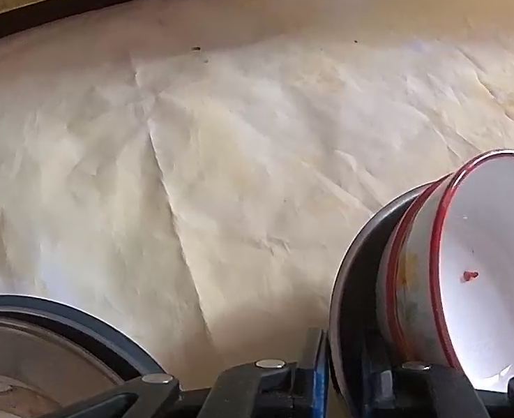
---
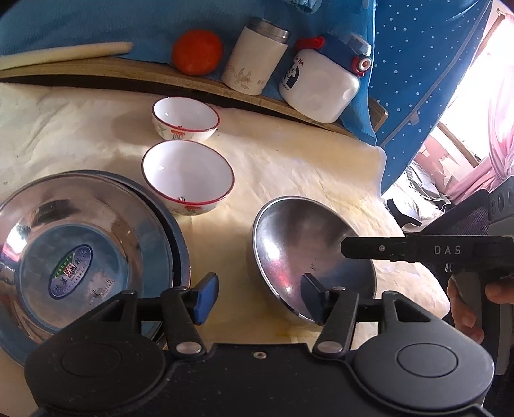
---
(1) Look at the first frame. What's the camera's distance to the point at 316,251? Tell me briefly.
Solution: About 217mm from the camera.
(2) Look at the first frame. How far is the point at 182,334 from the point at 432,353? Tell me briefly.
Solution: I get 105mm.
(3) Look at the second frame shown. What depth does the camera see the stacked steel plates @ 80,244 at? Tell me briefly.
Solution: Maybe 147mm.
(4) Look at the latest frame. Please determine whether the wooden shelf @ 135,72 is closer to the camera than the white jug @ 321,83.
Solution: yes
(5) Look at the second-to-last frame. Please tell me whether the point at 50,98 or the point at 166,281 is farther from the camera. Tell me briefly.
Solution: The point at 50,98, I'd say.
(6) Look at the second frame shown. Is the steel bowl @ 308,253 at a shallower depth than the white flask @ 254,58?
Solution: yes
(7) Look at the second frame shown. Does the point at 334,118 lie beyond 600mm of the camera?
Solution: no
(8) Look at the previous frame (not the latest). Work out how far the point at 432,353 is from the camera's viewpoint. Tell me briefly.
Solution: 119mm.
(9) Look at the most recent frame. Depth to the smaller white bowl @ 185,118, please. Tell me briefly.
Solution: It's 293mm away.
